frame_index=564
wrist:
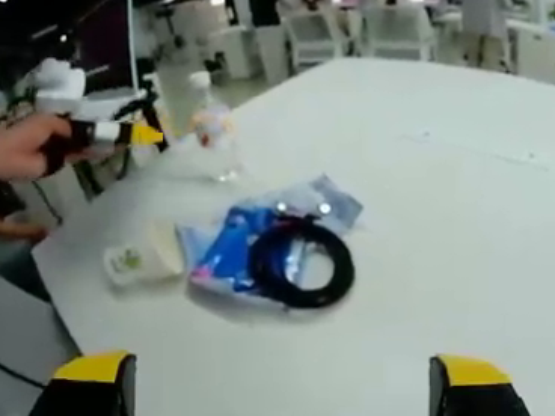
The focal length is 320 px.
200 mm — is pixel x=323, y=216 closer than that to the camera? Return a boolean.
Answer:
false
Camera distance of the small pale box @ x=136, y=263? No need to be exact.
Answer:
approx. 333 mm
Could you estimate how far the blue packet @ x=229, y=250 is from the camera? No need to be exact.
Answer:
approx. 360 mm
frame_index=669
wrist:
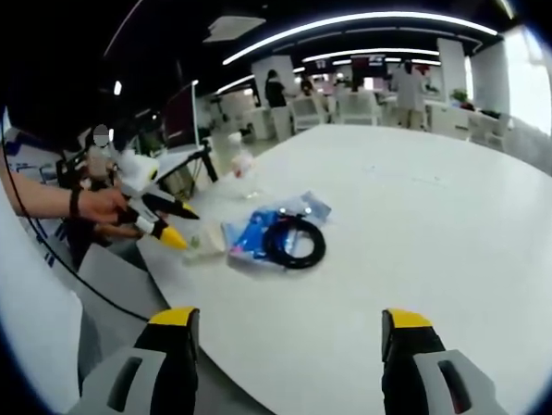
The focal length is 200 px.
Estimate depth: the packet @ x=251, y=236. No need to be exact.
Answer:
approx. 376 mm
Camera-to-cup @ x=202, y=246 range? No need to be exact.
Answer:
approx. 353 mm
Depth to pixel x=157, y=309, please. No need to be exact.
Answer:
approx. 299 mm
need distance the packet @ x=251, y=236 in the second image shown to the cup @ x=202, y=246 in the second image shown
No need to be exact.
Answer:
approx. 96 mm
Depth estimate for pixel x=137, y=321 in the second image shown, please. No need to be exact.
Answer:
approx. 211 mm
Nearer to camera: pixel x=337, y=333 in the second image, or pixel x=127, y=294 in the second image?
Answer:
pixel x=337, y=333 in the second image
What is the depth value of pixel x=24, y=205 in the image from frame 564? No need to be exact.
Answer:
approx. 1345 mm
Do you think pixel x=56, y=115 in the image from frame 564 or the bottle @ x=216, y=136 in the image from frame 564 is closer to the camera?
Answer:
pixel x=56, y=115 in the image from frame 564
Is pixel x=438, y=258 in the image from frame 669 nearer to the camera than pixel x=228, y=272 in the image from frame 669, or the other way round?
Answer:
pixel x=438, y=258 in the image from frame 669
